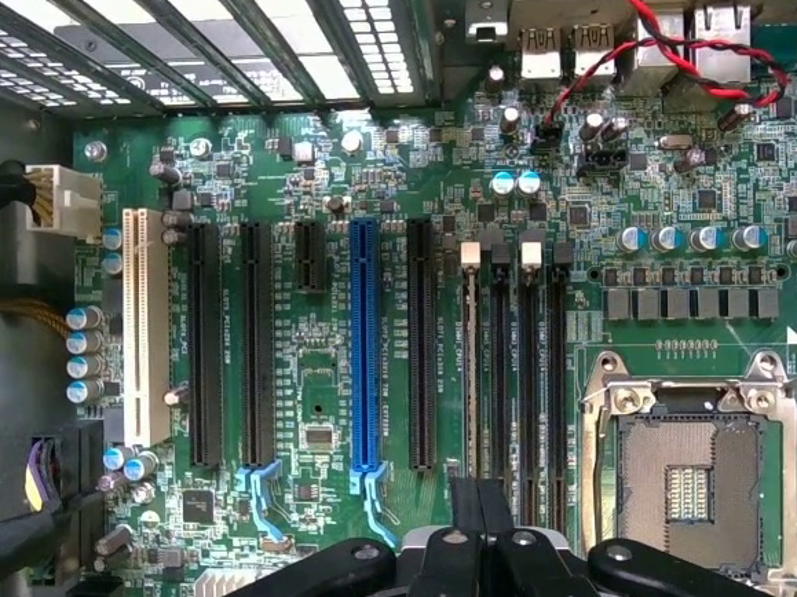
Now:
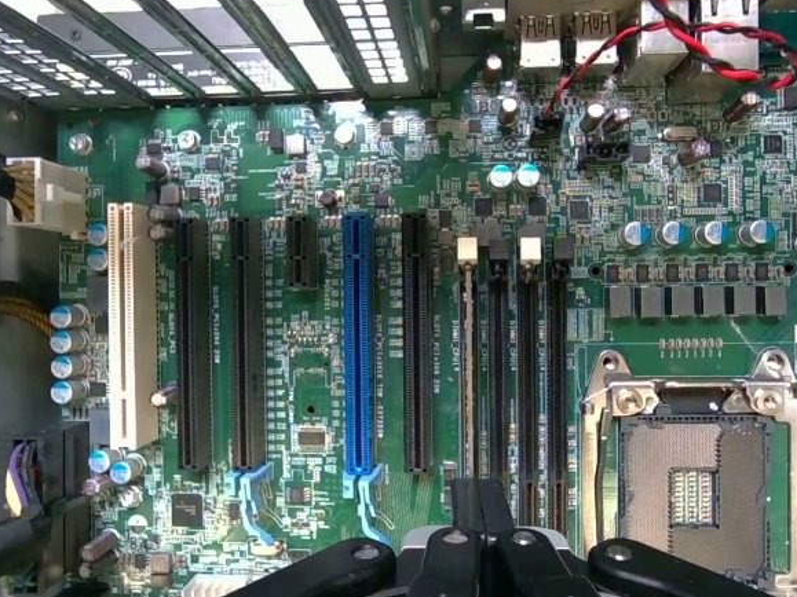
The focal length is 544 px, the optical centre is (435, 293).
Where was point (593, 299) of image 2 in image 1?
[592, 301]
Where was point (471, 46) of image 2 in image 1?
[474, 57]
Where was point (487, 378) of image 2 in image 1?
[490, 378]
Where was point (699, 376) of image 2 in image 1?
[695, 376]
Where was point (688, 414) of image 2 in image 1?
[684, 413]
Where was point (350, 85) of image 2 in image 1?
[357, 95]
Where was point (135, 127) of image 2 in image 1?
[148, 135]
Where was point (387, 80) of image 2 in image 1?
[393, 90]
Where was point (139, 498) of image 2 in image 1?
[152, 494]
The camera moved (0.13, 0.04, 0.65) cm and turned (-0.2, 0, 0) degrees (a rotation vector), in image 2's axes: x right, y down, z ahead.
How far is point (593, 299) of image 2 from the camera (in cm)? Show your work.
In image 1: (592, 301)
Lens distortion: small
Corrected for the turn = (592, 301) rotated by (0.2, 0, 0) degrees = (592, 299)
Shift in x = 592 - 593 = -1 px, too small to triangulate
Estimated depth ≈ 19.1 cm
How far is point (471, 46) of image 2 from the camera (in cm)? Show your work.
In image 1: (474, 57)
Lens distortion: small
Corrected for the turn = (474, 57) rotated by (0.2, 0, 0) degrees = (474, 55)
Shift in y = 55 - 46 = 9 px, too small to triangulate
Estimated depth ≈ 18.7 cm
